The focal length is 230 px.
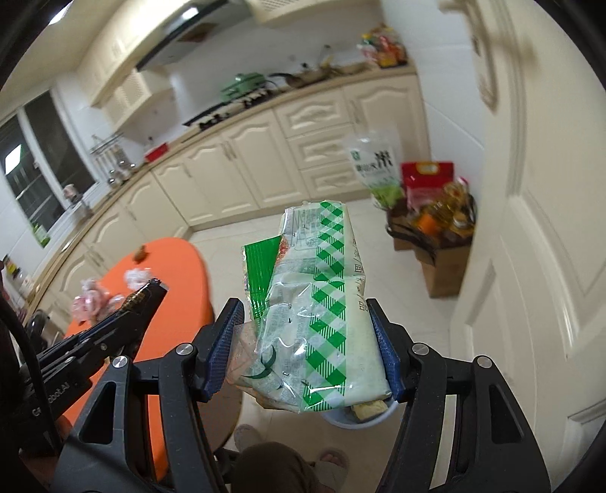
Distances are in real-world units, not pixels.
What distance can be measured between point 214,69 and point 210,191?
1.044 meters

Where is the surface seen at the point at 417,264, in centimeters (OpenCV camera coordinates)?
(55.3, 9.0, 99.6)

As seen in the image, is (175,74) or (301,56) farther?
(175,74)

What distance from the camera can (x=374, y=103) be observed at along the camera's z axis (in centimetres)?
101.9

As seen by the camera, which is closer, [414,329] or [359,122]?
[414,329]

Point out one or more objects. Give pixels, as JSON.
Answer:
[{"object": "pale bin", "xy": [341, 421]}]

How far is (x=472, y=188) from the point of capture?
63.2cm

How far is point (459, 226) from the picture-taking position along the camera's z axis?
0.649 m

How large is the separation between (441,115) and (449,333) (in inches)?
34.89

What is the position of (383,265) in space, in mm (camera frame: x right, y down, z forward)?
(403, 96, 1078)

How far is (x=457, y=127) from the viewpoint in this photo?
2.020 ft

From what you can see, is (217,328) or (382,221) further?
(382,221)

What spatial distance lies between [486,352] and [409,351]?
49.6cm

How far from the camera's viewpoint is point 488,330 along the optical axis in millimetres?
355

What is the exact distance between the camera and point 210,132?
4.302 ft

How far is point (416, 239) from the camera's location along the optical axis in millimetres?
773

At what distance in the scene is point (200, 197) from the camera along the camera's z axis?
1.714m

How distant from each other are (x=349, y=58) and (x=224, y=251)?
168.0 centimetres
